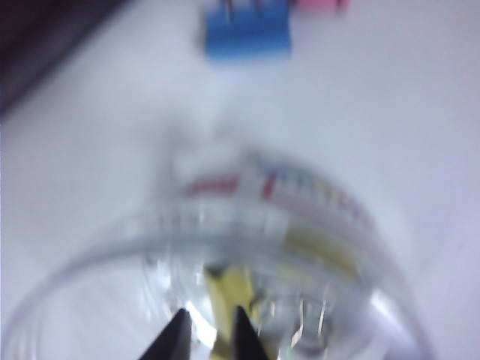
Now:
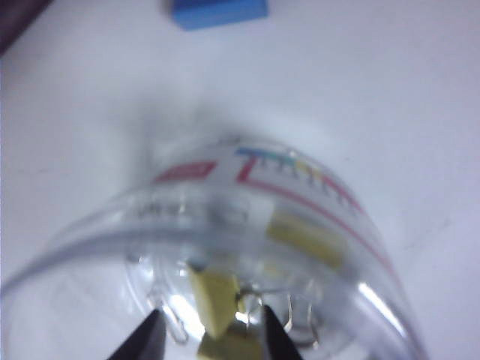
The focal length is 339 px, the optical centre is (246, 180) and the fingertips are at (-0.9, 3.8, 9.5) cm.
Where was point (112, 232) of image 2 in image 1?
[137, 239]
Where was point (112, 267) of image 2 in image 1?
[132, 273]
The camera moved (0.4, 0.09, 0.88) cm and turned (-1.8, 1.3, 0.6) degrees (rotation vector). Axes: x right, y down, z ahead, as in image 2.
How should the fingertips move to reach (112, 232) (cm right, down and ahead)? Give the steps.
Same point in image 1: (137, 239)
Lens distortion: small, but the shift is too small to rely on once the turn is undone
Estimated depth ~ 13.6 cm
Right of the camera = (x - centre x) * depth / focal length = (112 - 246) * 13.6 / 339 = -5.4 cm
Down from the camera = (y - centre y) * depth / focal length = (232 - 180) * 13.6 / 339 = 2.1 cm
From the fingertips = (right, down, depth) - fingertips = (-5.4, 2.1, 13.6) - (-0.9, 3.8, 9.5) = (-4.5, -1.7, 4.1) cm
Between the fingers? no
